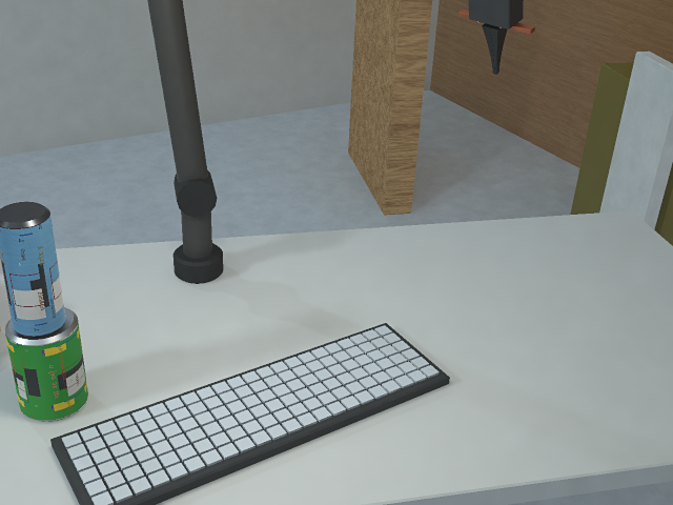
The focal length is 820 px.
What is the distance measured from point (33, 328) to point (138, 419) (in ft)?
0.483

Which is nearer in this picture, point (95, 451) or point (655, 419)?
point (95, 451)

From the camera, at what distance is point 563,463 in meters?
0.872

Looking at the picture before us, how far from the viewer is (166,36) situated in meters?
0.981

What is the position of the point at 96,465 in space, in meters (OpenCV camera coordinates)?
(-0.242, 0.214, 0.821)

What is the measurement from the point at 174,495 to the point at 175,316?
0.320m

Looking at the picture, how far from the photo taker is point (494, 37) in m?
1.082

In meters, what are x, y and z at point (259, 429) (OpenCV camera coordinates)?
(-0.083, 0.190, 0.872)

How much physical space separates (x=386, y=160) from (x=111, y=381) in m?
2.101

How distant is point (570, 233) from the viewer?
1.332m

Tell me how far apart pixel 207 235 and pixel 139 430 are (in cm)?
34.4

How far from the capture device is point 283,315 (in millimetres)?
1092

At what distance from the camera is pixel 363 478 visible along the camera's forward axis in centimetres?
84.1

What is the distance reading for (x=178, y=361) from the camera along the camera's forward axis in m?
0.995

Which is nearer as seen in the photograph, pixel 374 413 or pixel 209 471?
pixel 209 471

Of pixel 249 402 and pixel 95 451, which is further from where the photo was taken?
pixel 249 402

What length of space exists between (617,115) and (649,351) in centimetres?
186.2

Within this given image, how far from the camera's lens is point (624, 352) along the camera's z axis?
1050mm

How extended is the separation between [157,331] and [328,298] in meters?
0.238

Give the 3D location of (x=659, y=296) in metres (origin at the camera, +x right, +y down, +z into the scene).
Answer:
(0.466, 0.063, 1.175)

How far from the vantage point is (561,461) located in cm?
87.5
